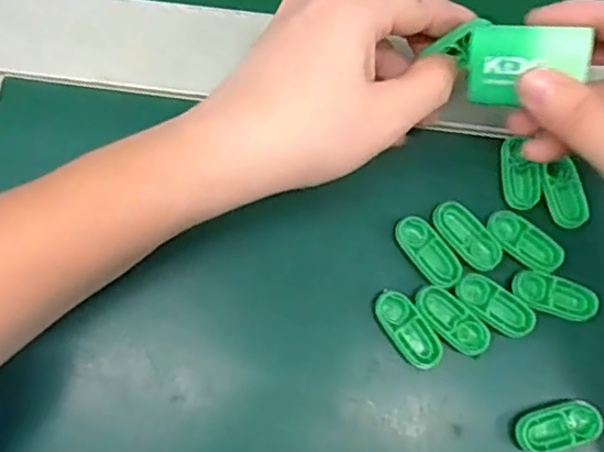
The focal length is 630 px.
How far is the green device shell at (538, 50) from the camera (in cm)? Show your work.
Edge pixels: (466, 64), (589, 68)
Physical size ≈ 4.8 cm
Size in the image = √((589 - 466)² + (68 - 64)²) = 123 px
Distance from the camera = focal length × physical size / size in the image = 630 × 4.8 / 123 = 24.6 cm
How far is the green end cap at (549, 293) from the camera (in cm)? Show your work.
Edge pixels: (510, 282), (598, 309)
Physical size ≈ 3.9 cm
Size in the image = √((598 - 510)² + (309 - 282)²) = 92 px
Distance from the camera = focal length × physical size / size in the image = 630 × 3.9 / 92 = 26.7 cm
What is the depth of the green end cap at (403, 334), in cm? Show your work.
Edge pixels: (380, 292), (434, 366)
Physical size ≈ 3.9 cm
Size in the image = √((434 - 380)² + (366 - 292)²) = 92 px
Distance from the camera = focal length × physical size / size in the image = 630 × 3.9 / 92 = 26.7 cm
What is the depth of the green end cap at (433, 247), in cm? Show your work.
Edge pixels: (399, 220), (455, 284)
Physical size ≈ 3.7 cm
Size in the image = √((455 - 399)² + (284 - 220)²) = 85 px
Distance from the camera = focal length × physical size / size in the image = 630 × 3.7 / 85 = 27.4 cm
